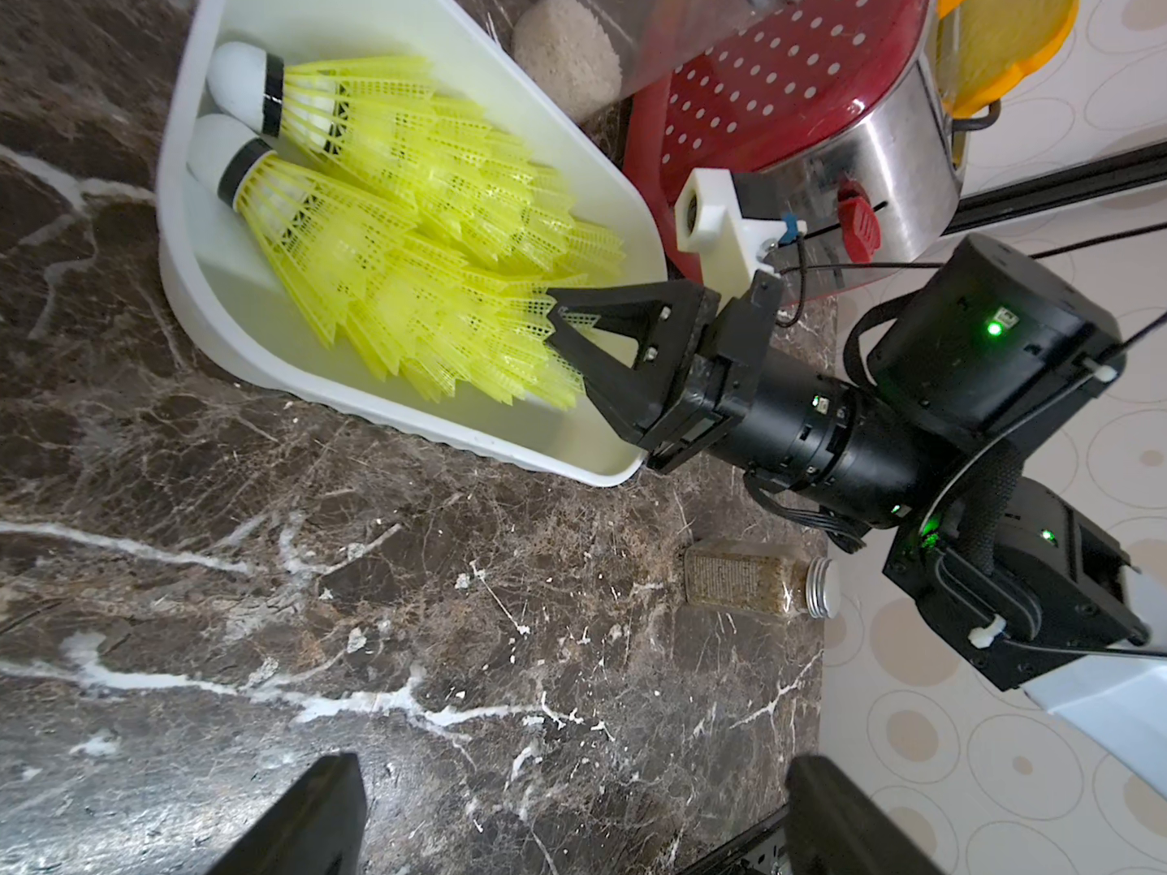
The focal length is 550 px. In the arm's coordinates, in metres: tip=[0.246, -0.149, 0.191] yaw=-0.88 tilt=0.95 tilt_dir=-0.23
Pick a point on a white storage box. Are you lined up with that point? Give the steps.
White storage box: pixel (348, 27)
Where the gripper would land if it went straight down: (230, 623)
Offset right in the picture ≈ 0.024 m
Offset up in the picture ≈ 0.223 m
Picture right, in the arm's axes = (cos(yaw), sin(yaw)) = (cos(-0.88), sin(-0.88)) = (0.637, -0.771)
Picture up, in the arm's axes = (-sin(yaw), cos(yaw)) = (0.771, 0.637)
Move = offset right × picture right + offset up × picture up = 0.024 × (0.637, -0.771) + 0.223 × (0.771, 0.637) = (0.187, 0.124) m
New position = tip + move = (0.246, -0.149) + (0.187, 0.124) = (0.433, -0.025) m
Distance to move = √(0.187² + 0.124²) = 0.224 m
Lined up (within 0.02 m)? 0.224 ≥ 0.02, so no
